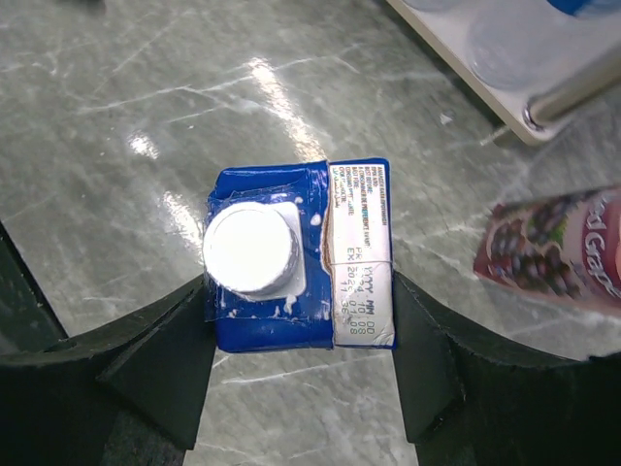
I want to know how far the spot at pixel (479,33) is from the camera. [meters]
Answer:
Estimated at 0.294 meters.
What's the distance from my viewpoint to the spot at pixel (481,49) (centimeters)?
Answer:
The depth is 29.5 centimeters.
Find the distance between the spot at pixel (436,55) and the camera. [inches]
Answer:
Around 14.4 inches.
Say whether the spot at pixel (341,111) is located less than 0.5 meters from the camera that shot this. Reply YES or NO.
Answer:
YES
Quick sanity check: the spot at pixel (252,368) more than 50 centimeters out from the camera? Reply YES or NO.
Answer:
NO
